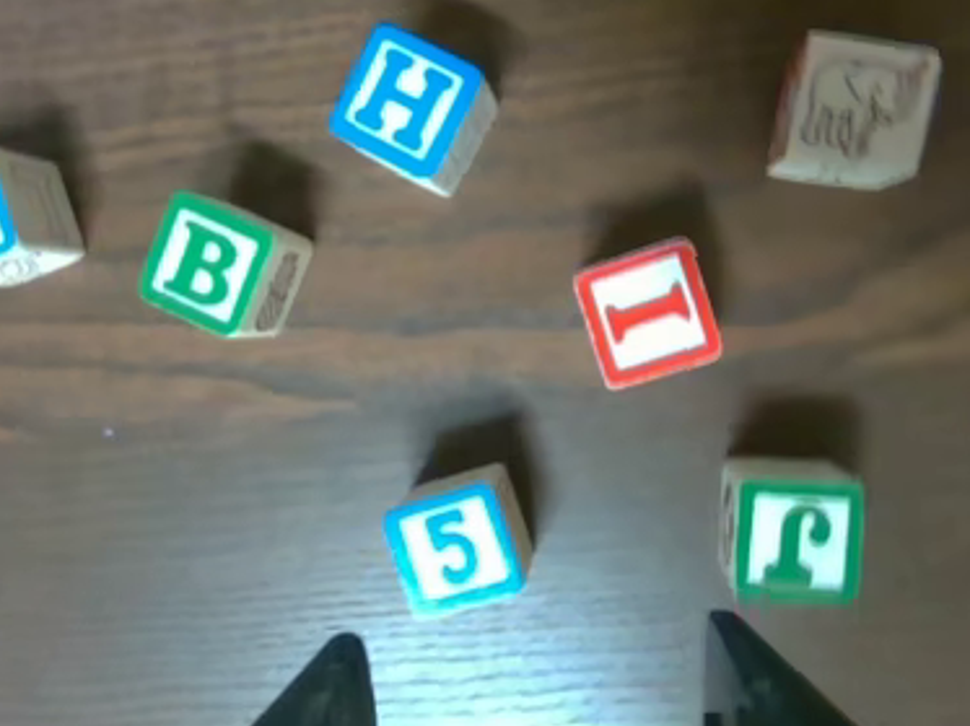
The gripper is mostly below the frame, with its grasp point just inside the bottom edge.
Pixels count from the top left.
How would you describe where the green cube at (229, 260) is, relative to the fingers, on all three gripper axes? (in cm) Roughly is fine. 7 cm to the left / 1 cm up / 14 cm forward.
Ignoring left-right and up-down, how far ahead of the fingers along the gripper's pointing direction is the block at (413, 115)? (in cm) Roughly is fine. 14 cm.
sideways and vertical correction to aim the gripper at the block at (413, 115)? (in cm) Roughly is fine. 3 cm to the left / 5 cm up.
